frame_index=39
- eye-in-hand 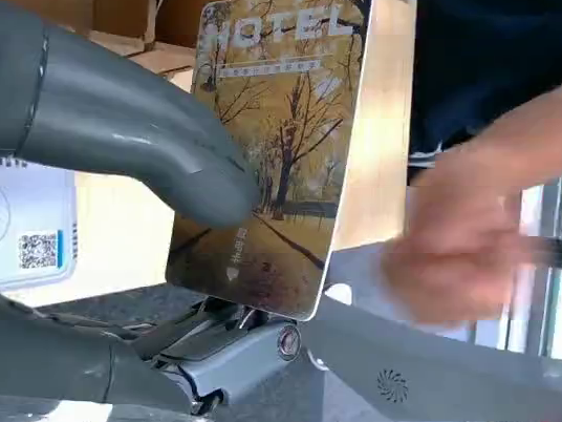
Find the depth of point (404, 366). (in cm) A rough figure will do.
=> ~120 cm
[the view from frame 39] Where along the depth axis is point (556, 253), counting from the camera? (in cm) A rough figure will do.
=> ~327 cm
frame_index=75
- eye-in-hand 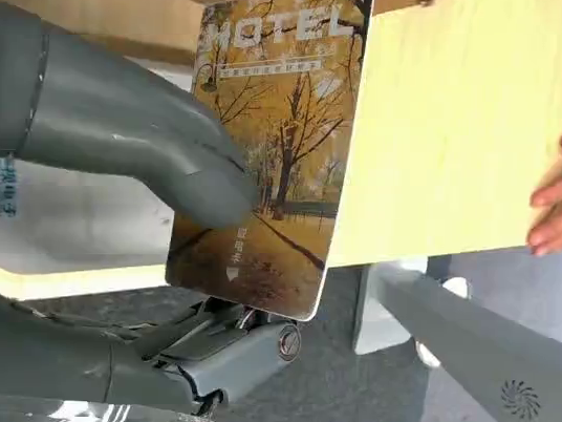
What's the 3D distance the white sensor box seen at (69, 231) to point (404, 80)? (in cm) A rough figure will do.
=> ~23 cm
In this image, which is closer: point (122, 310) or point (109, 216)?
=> point (109, 216)
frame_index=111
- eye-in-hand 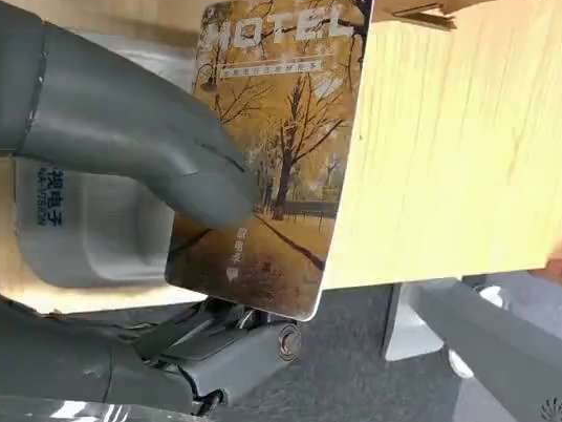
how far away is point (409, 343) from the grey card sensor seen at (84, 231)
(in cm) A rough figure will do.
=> ~145 cm
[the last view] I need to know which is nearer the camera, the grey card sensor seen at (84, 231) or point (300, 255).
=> point (300, 255)
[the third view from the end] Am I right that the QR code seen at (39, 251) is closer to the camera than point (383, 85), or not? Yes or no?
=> yes
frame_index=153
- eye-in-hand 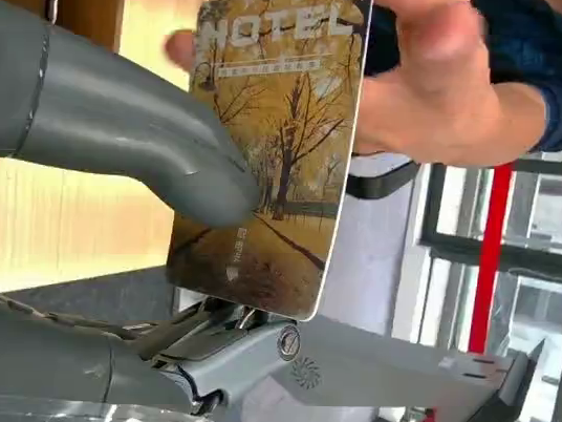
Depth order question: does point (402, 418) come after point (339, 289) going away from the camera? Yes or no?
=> yes
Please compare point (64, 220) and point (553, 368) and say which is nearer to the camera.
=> point (64, 220)
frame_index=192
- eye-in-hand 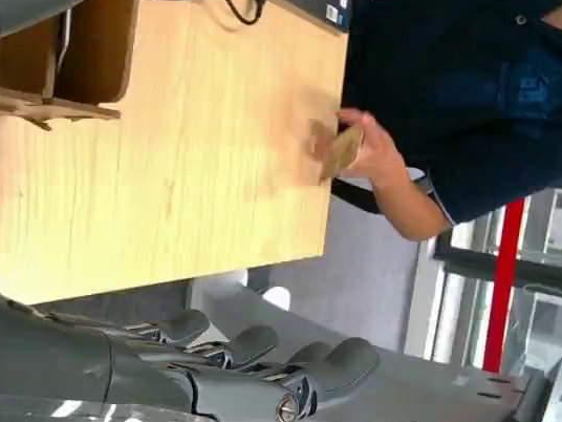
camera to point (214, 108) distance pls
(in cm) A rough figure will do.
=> ~45 cm
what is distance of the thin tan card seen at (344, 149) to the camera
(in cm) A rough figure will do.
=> ~61 cm
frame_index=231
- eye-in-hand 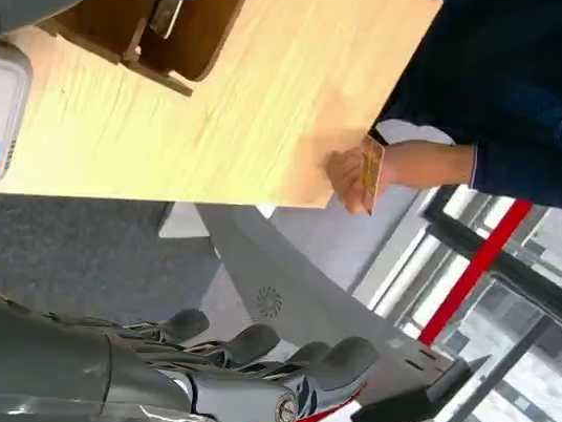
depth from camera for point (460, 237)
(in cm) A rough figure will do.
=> ~354 cm
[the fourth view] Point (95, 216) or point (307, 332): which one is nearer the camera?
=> point (95, 216)
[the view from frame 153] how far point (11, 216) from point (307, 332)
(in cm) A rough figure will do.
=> ~112 cm
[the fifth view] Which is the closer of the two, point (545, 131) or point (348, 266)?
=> point (545, 131)
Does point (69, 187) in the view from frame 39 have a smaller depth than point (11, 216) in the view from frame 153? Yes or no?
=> yes
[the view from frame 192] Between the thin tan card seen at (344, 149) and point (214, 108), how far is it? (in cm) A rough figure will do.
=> ~22 cm
